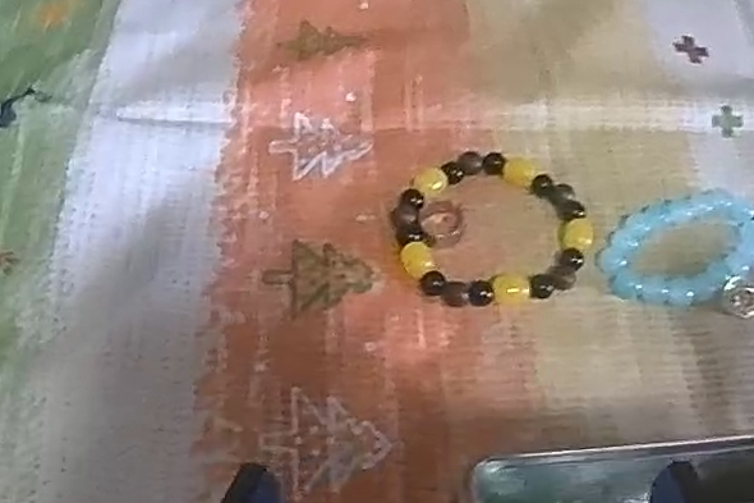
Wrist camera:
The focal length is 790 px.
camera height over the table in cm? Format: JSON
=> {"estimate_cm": 24.1}
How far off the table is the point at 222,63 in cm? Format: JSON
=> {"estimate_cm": 0.0}
